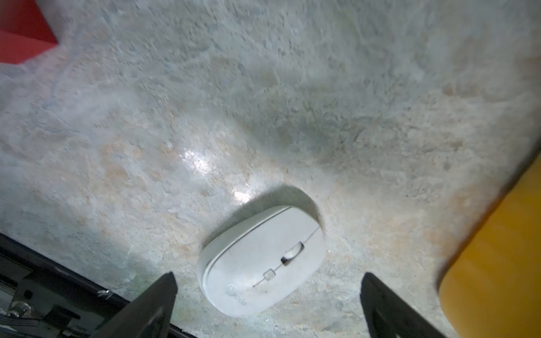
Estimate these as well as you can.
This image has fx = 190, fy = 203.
fingers to the glossy white mouse at (262,258) how far
In inches, please. Use a full sentence.
Answer:
Measured at the fingertips, my distance to the glossy white mouse at (262,258) is 1.0 inches.
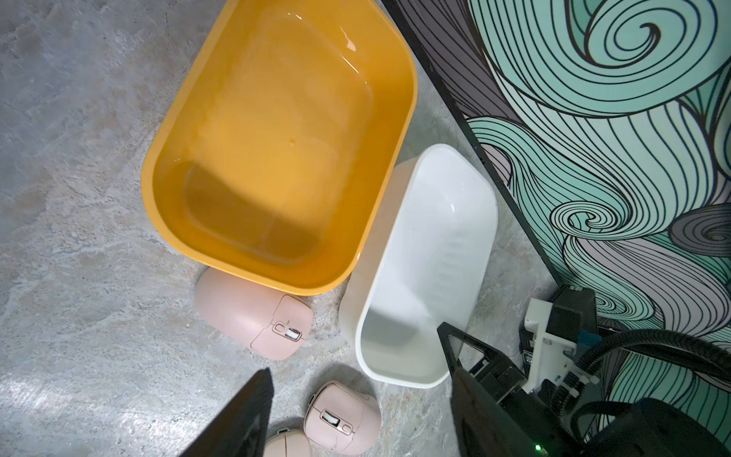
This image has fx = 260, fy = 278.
fingers to the pink mouse at (252,311) how far
In inches, please. Use a full sentence.
Answer:
Measured at the fingertips, my distance to the pink mouse at (252,311) is 6.0 inches.
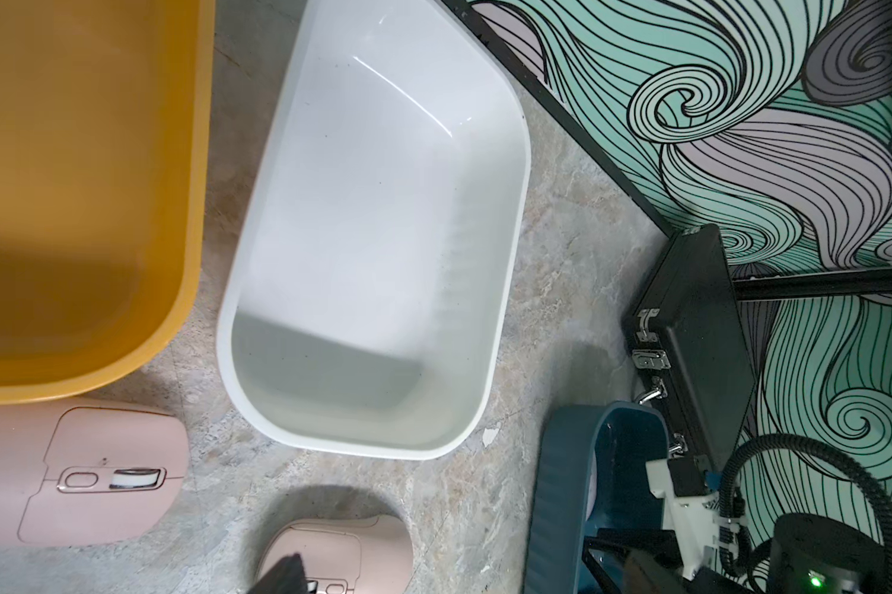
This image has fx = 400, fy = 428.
fingers to the yellow bin at (57,73) how far
In inches, please. Use a full sentence.
Answer:
Measured at the fingertips, my distance to the yellow bin at (57,73) is 10.0 inches.
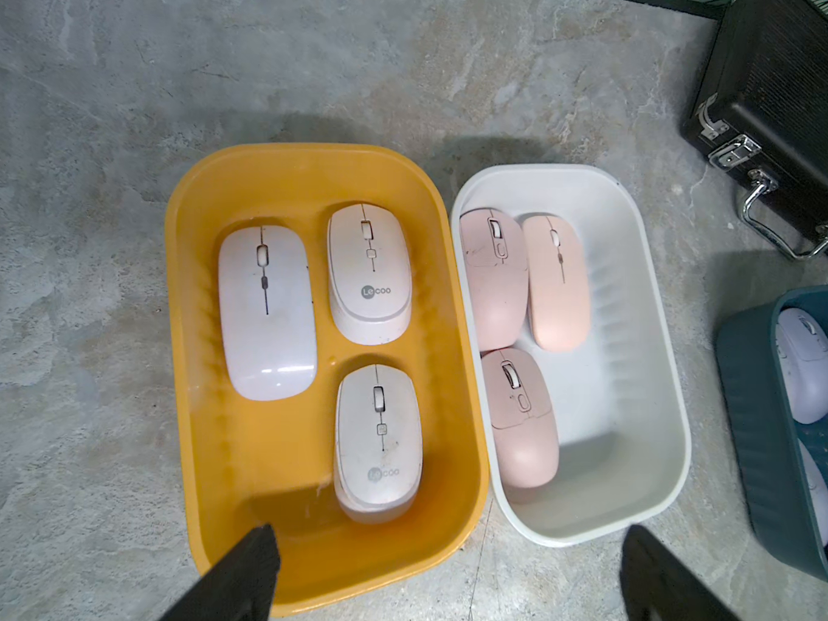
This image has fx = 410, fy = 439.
fingers to the off-white mice at (379,424) how far
In inches, please. Use a full sentence.
Answer:
Measured at the fingertips, my distance to the off-white mice at (379,424) is 7.6 inches.
